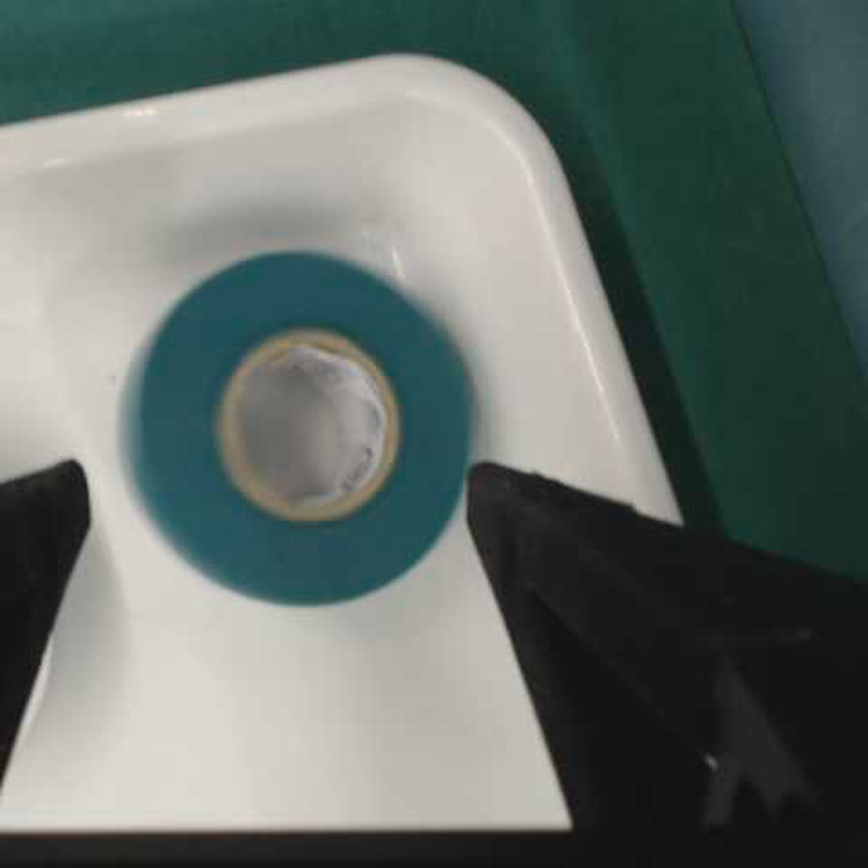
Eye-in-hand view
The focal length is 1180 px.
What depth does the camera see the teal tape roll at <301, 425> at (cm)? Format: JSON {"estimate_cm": 25.7}
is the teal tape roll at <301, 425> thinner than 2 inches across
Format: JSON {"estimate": false}
